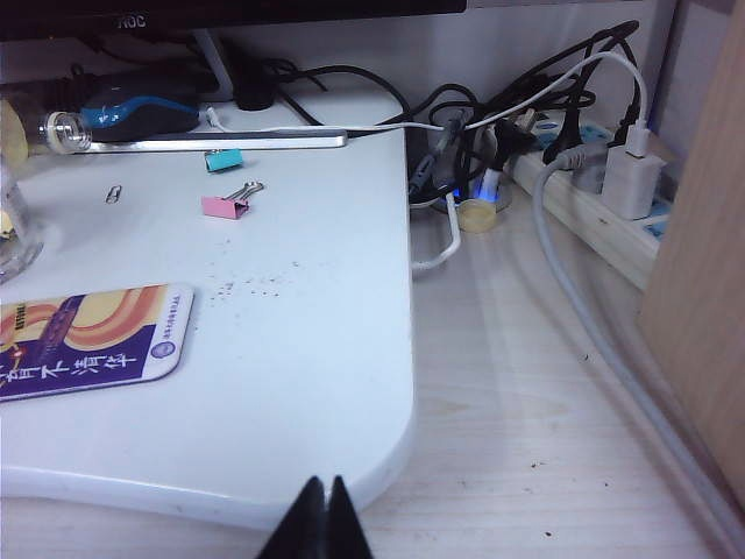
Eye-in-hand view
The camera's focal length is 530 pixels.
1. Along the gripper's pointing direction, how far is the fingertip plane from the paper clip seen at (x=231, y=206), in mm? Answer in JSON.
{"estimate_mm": 254}
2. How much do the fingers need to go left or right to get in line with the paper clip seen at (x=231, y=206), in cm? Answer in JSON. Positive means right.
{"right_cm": -9.3}
